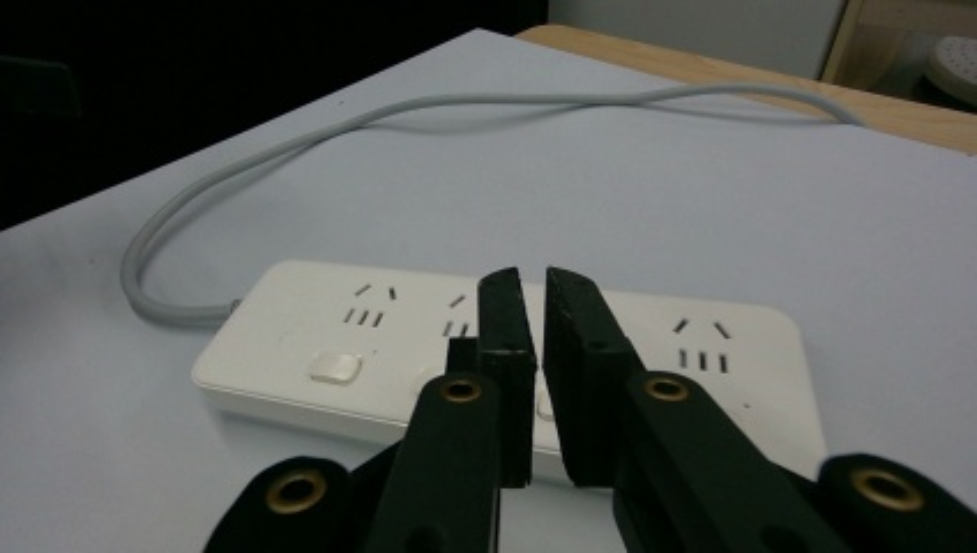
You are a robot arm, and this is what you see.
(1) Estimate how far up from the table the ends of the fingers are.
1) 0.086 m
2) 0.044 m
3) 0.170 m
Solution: 1
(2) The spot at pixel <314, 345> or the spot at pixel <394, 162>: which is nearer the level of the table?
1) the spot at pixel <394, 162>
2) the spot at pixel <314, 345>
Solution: 1
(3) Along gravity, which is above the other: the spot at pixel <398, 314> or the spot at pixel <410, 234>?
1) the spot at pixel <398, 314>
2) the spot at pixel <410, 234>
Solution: 1
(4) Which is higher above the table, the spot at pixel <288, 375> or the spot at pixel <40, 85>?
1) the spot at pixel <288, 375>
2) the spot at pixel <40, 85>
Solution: 2
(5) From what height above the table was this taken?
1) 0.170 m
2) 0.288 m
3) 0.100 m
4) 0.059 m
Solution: 1
